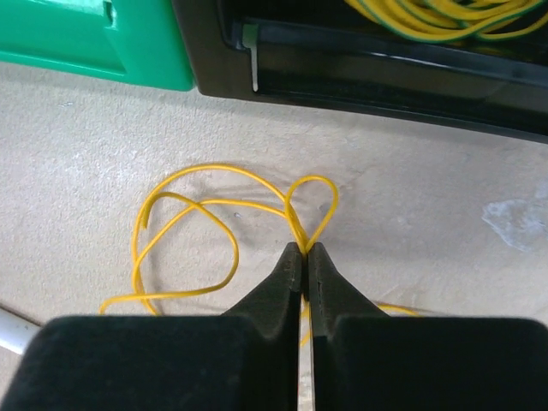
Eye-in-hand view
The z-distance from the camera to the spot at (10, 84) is 14 centimeters.
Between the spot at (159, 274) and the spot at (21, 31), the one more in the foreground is the spot at (21, 31).
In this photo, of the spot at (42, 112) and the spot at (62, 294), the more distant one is the spot at (62, 294).
